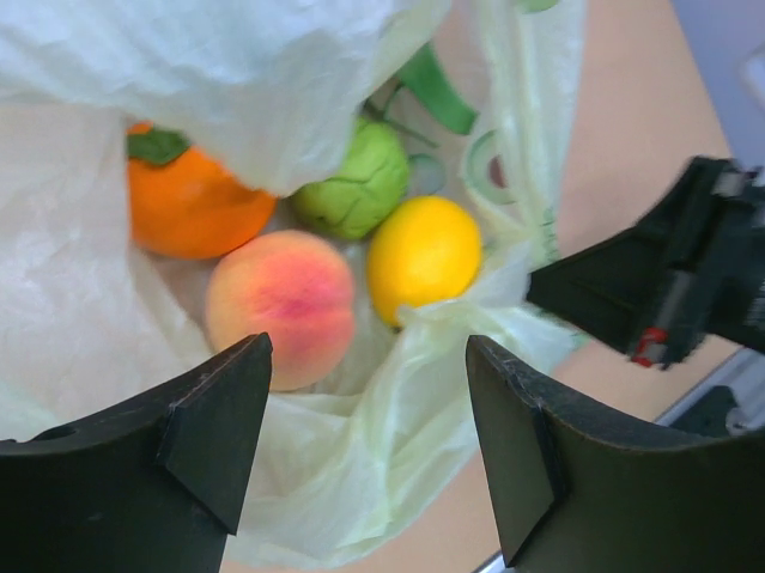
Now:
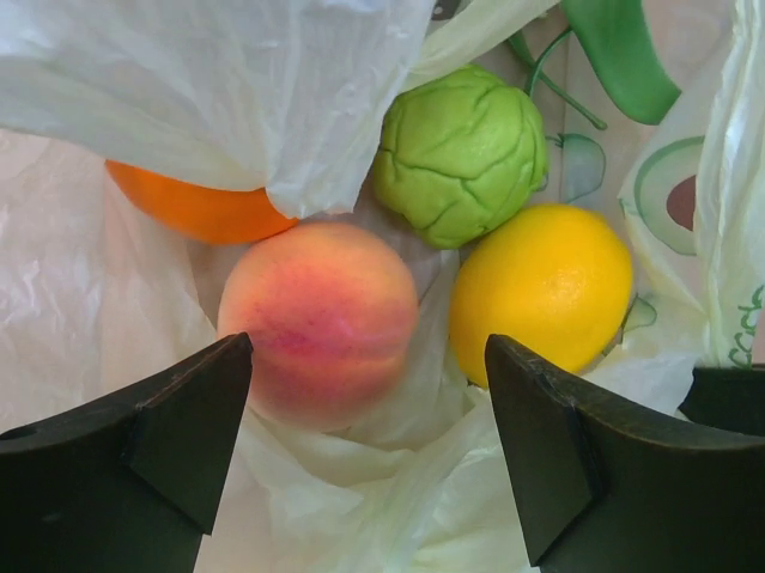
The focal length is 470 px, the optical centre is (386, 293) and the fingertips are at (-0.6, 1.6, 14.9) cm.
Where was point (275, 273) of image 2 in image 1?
[267, 264]
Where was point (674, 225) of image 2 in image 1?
[495, 187]
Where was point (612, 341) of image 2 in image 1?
[476, 271]
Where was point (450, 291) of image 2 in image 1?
[364, 269]
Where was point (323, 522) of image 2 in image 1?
[319, 443]
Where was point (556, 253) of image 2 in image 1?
[430, 223]
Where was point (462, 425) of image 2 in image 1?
[398, 342]
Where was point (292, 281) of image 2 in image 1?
[283, 266]
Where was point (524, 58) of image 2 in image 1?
[375, 108]
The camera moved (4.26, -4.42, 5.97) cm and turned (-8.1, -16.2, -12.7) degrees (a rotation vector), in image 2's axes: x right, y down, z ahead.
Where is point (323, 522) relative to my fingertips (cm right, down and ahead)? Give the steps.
In image 1: (319, 443)
Lens distortion: small
Corrected for the turn = (319, 443) rotated by (8.1, 16.2, 12.7) degrees = (429, 369)
Shift in y = 369 − 522 = -153 px
Pixels from centre = 369 − 293 = 76 px
Depth = (focal length × move down − pixels from centre × move ahead) ÷ shift = (470 × (-4.42) − 76 × 5.97) ÷ (-153) = (-2077.4 − 453.72) ÷ (-153) = -2531.12 ÷ (-153) = 16.5 cm
Right of the camera = (x − centre x) × depth ÷ focal length = (323 − 386) × 16.5 ÷ 470 = -2.2 cm
Down from the camera = (y − centre y) × depth ÷ focal length = (522 − 293) × 16.5 ÷ 470 = 8.0 cm
From the fingertips = (right, down, depth) − fingertips = (-2.2, 8.0, 16.5) − (-0.6, 1.6, 14.9) = (-1.6, 6.4, 1.6) cm
Is that point where the fingertips would close? no
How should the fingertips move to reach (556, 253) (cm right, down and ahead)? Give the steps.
In image 1: (430, 223)
Lens distortion: small
Corrected for the turn = (430, 223) rotated by (8.1, 16.2, 12.7) degrees = (599, 174)
Shift in y = 174 − 253 = -79 px
Pixels from centre = 174 − 293 = -119 px
Depth = (focal length × move down − pixels from centre × move ahead) ÷ shift = (470 × (-4.42) − (-119) × 5.97) ÷ (-79) = (-2077.4 − (-710.43)) ÷ (-79) = -1366.97 ÷ (-79) = 17.3 cm
Right of the camera = (x − centre x) × depth ÷ focal length = (556 − 386) × 17.3 ÷ 470 = 6.3 cm
Down from the camera = (y − centre y) × depth ÷ focal length = (253 − 293) × 17.3 ÷ 470 = -1.5 cm
From the fingertips = (right, down, depth) − fingertips = (6.3, -1.5, 17.3) − (-0.6, 1.6, 14.9) = (6.9, -3.1, 2.4) cm
Is that point where the fingertips would close? no
